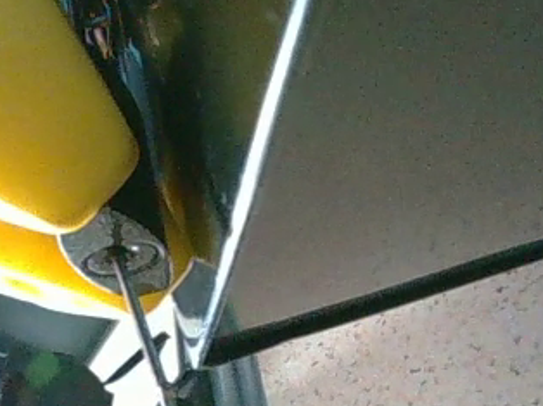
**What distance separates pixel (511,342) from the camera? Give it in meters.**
About 0.282 meters

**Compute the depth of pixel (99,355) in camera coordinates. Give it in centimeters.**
About 74.6 centimeters

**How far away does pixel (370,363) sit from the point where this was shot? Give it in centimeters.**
About 34.9 centimeters

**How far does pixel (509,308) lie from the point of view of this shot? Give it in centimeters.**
About 29.1 centimeters

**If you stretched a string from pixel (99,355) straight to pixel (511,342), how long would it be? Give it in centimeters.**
About 55.9 centimeters

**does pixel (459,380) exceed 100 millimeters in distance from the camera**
Yes

